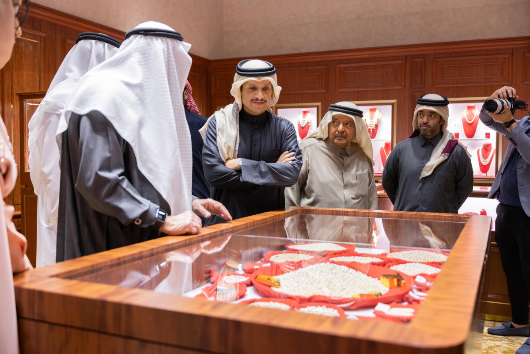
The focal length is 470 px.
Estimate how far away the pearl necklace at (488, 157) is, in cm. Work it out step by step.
Opposite edges: (477, 151), (494, 151)
Real size ≈ 21.9 cm
Size in pixels = 494 - 477 = 17 px
Depth = focal length × real size / size in pixels = 470 × 21.9 / 17 = 605.5 cm
